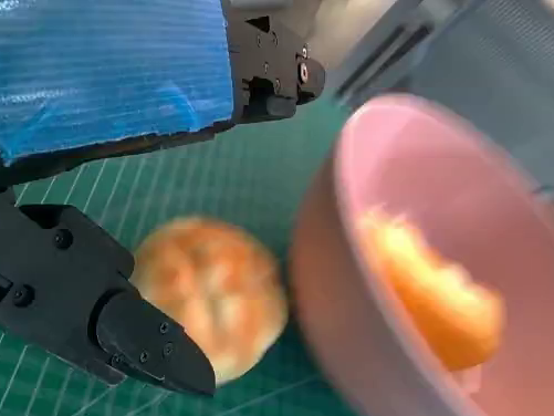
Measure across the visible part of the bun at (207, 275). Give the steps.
Actual size ≈ 7.1 cm
Opposite edges: (163, 224), (269, 348)
Size in the image = sqrt((269 - 163)^2 + (348 - 224)^2) = 163 px
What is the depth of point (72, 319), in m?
0.083
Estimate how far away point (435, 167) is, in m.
0.279
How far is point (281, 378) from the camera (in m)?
0.218
